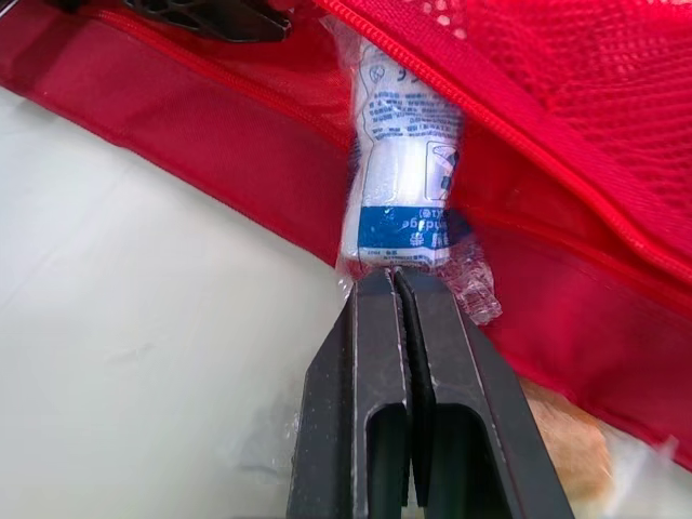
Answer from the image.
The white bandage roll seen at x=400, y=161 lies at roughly 99 mm from the camera.
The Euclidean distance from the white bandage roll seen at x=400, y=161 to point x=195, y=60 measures 86 mm.
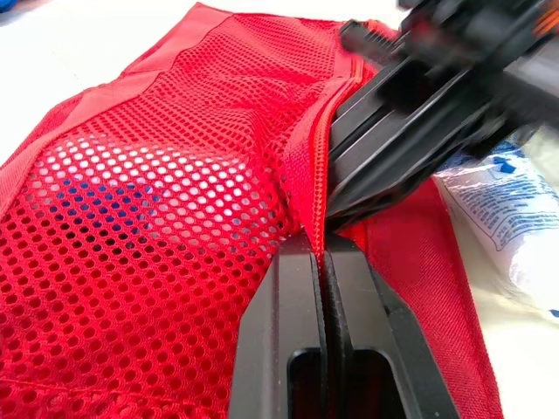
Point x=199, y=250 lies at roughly 103 mm from the camera.
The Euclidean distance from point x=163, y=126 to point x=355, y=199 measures 92 mm.
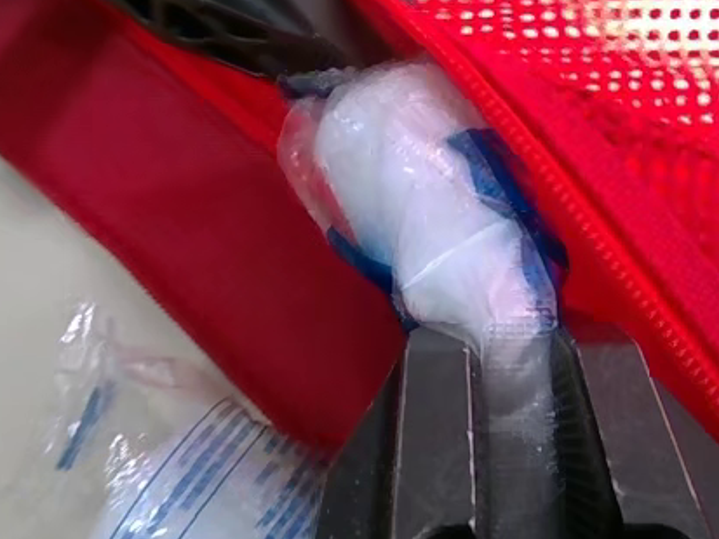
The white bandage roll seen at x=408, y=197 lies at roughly 90 mm from the camera.
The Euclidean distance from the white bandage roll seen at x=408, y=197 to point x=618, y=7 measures 73 mm.
